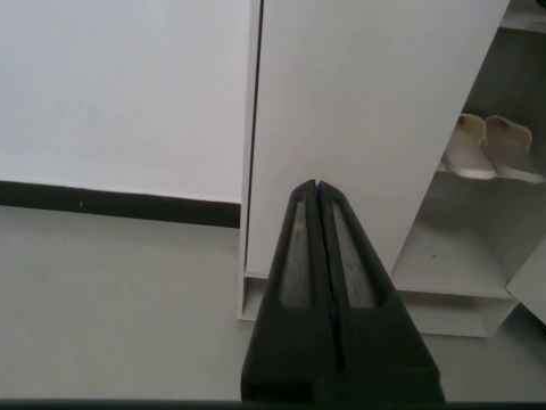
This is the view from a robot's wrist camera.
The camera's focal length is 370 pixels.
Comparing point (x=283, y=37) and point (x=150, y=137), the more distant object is point (x=150, y=137).
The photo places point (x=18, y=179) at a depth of 83 centimeters.
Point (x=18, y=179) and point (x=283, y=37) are 74 centimeters apart.
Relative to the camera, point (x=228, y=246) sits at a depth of 84 centimeters.
